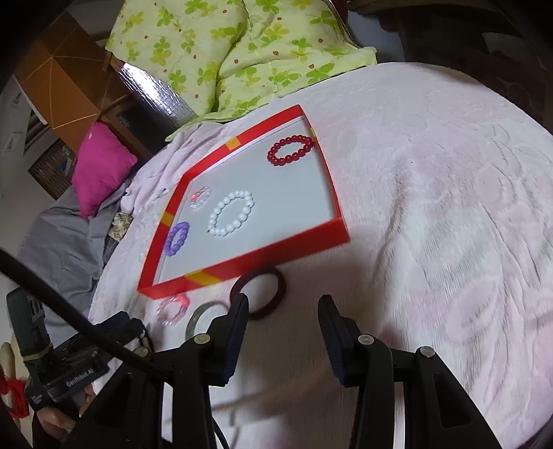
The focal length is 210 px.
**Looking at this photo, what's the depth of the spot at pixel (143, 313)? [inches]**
10.0 inches

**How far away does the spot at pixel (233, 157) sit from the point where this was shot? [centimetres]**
34.7 centimetres

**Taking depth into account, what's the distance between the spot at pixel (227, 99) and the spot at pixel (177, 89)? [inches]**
11.1 inches

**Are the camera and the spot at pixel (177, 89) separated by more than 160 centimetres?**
No

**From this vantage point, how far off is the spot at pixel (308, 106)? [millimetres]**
354 millimetres

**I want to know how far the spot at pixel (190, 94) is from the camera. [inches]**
26.5 inches

